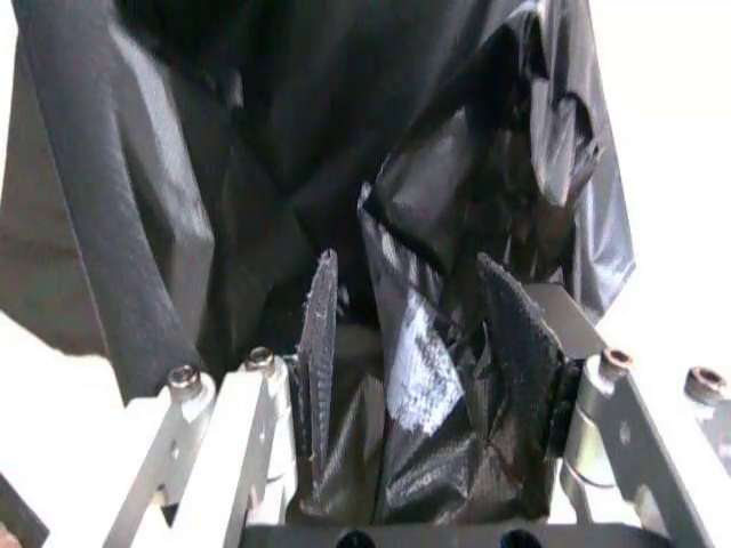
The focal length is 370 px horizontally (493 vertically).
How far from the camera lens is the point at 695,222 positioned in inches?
8.49

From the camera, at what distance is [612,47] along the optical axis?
0.700 feet

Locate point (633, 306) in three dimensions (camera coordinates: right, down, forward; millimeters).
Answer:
(170, 15, 233)

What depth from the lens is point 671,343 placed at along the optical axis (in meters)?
0.23

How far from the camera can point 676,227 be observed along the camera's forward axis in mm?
219

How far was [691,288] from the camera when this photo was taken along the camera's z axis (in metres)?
0.22

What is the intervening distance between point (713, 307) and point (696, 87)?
0.10m

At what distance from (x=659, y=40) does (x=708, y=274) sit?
0.11 metres

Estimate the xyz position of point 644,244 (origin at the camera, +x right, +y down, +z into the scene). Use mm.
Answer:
(172, -13, 226)

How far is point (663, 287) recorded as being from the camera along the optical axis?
8.89 inches

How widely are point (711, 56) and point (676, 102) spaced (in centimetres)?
2.1

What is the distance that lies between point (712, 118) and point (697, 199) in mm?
33

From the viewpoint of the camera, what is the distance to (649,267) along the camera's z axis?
0.23 meters

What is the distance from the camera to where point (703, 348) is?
0.23 m

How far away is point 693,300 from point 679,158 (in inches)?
2.58

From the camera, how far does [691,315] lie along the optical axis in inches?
8.84

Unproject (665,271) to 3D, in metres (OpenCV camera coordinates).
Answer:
(0.183, -0.001, 0.224)
